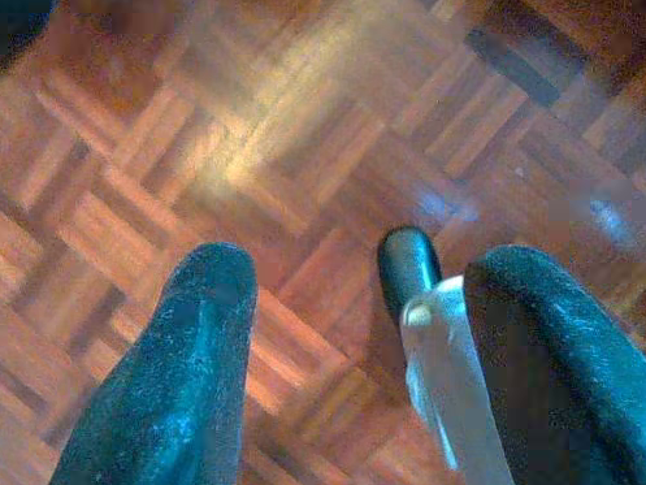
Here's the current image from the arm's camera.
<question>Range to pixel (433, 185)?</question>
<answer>Somewhere near 64 cm.</answer>
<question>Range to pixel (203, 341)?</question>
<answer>Somewhere near 7 cm.</answer>
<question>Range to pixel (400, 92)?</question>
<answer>Somewhere near 63 cm.</answer>
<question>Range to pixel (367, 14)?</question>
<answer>Somewhere near 63 cm.</answer>
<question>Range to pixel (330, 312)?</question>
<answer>Somewhere near 67 cm.</answer>
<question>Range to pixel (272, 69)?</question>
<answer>Somewhere near 64 cm.</answer>
